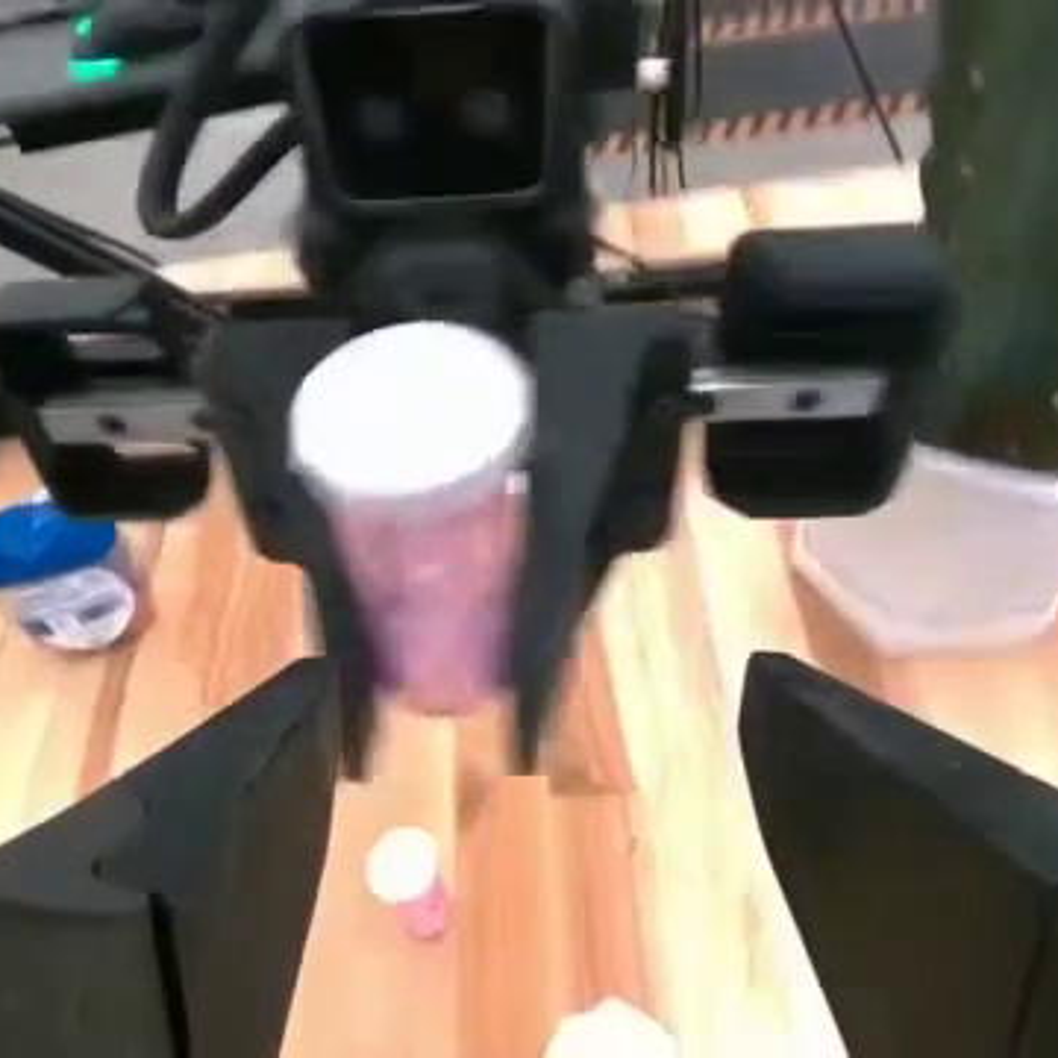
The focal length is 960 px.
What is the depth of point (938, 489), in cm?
36.2
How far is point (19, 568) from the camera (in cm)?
47.3
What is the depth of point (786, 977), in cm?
37.7
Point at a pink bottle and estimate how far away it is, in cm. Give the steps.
Location: (415, 401)
Edges: (330, 518), (524, 518)
Size in the image = 524 - 330 = 194 px
Physical size ≈ 2.5 cm
Distance = focal length × physical size / size in the image = 960 × 2.5 / 194 = 12.4 cm
